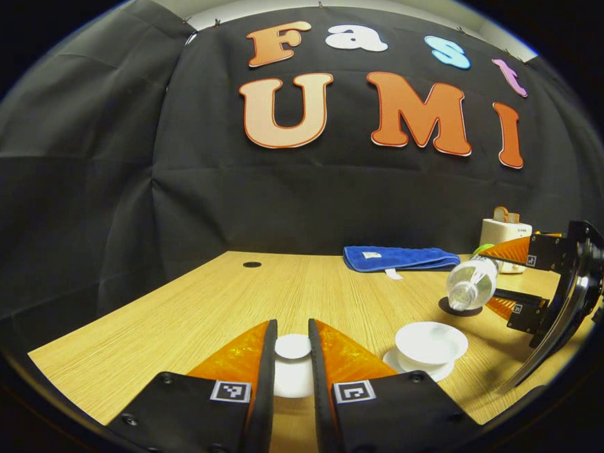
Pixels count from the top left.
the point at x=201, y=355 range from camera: 21.3 cm.
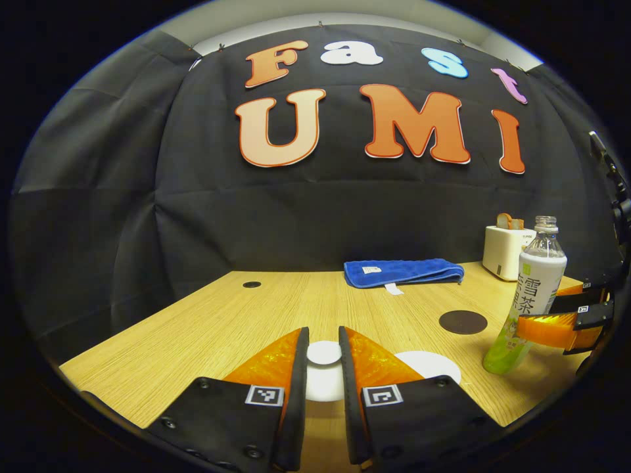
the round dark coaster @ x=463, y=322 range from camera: 28.8 cm.
